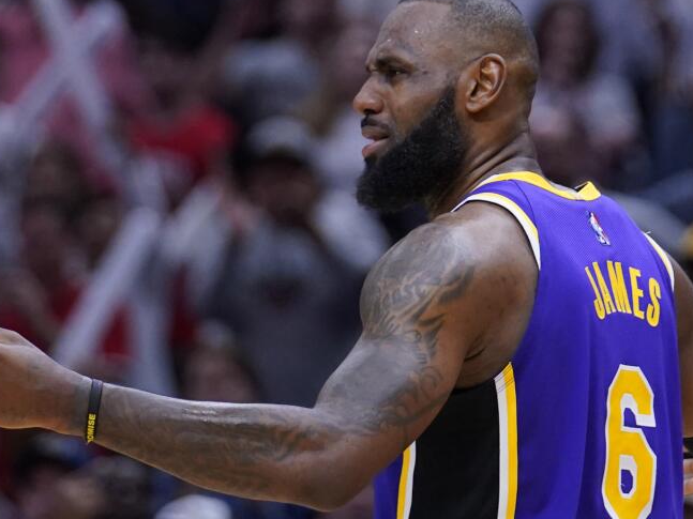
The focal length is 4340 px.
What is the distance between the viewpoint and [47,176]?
922 inches

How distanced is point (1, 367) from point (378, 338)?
34.2 inches

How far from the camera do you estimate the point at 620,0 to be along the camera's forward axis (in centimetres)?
2540

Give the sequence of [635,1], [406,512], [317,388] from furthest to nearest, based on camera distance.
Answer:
[635,1]
[317,388]
[406,512]

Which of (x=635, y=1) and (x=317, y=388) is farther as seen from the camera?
(x=635, y=1)

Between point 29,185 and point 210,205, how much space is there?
101 centimetres

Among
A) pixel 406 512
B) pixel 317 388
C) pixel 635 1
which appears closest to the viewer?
pixel 406 512

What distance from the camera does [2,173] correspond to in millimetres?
24287

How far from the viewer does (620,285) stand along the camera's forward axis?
348 inches

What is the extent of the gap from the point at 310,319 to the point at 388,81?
1242 cm

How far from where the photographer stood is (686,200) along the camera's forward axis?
22052 mm

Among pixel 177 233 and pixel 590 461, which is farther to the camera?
pixel 177 233

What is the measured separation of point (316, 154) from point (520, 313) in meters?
15.0

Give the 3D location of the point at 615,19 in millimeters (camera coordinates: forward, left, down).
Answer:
(25462, -1579, -1410)

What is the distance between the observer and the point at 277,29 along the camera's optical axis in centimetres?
2681

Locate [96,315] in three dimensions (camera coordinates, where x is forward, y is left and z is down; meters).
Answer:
(22.12, 1.27, 0.28)

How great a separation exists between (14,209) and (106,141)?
102 cm

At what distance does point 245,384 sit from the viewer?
20214mm

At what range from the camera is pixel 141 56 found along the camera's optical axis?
2723cm

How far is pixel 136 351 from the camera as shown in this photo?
2238 cm

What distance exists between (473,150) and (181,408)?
4.81 ft

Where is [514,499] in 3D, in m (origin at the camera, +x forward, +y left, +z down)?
(8.37, -0.32, 0.46)

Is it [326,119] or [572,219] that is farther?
[326,119]
